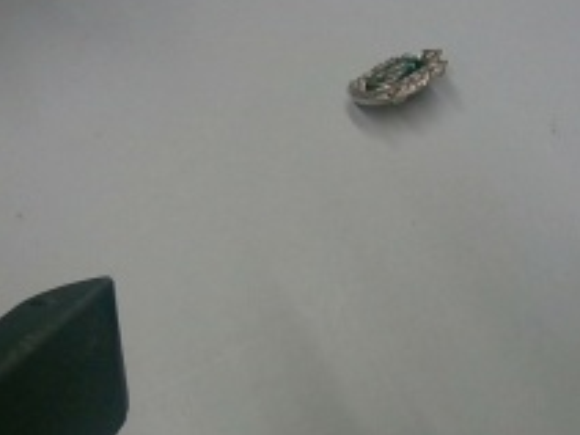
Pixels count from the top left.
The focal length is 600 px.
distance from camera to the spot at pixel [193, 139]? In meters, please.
It's roughly 0.233 m from the lens.
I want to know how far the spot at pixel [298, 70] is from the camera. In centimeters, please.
About 24.7 cm from the camera.
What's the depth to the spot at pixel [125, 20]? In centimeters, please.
Around 28.4 cm.
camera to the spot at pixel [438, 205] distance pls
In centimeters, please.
I'd estimate 19.7 cm.
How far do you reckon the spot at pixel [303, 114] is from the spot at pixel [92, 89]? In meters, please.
I'd say 0.091 m.
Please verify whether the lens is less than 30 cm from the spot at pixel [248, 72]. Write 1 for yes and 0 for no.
1
